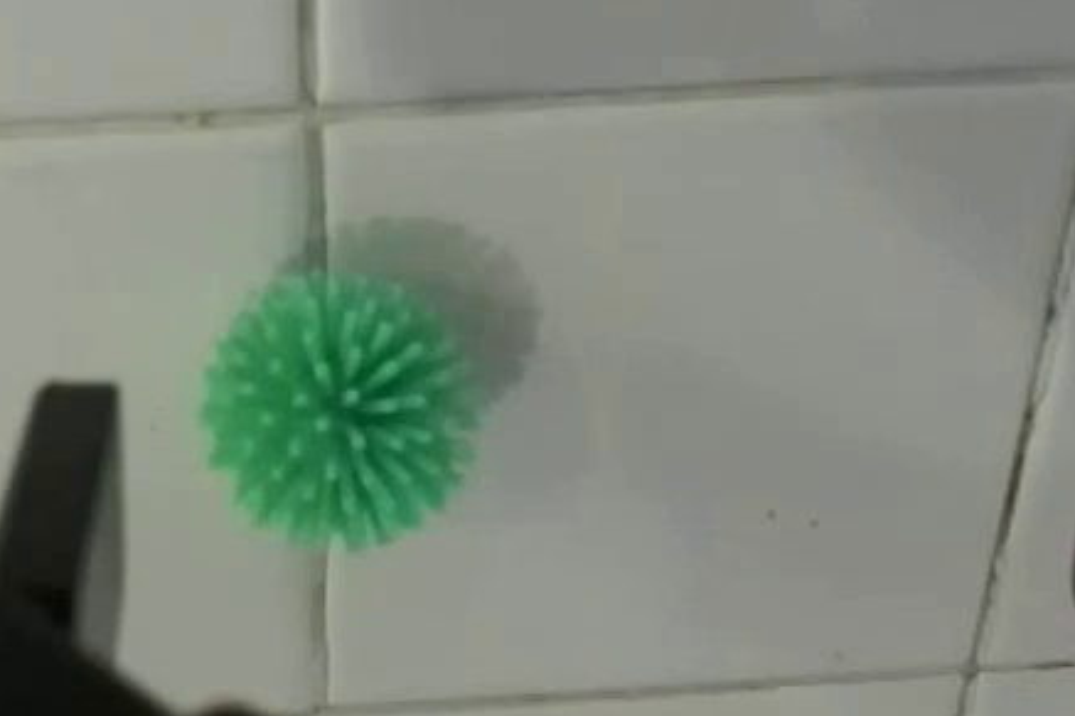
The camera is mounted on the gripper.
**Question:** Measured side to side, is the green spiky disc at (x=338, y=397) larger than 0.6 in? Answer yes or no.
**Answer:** yes

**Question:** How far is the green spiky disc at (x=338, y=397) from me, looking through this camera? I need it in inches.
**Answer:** ~9.7 in

